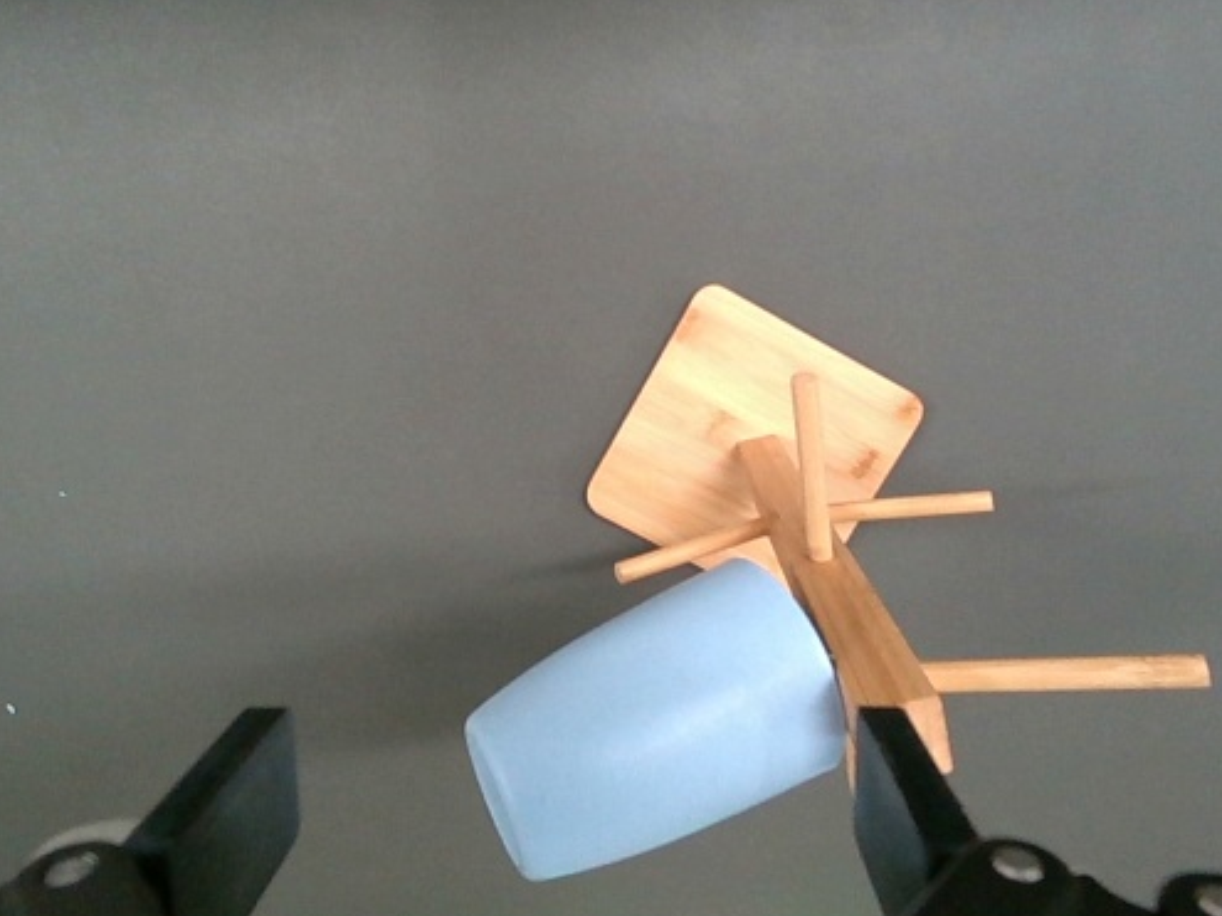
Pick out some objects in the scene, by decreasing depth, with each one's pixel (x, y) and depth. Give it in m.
- wooden mug rack: [749, 435]; 0.597 m
- light blue cup: [714, 697]; 0.292 m

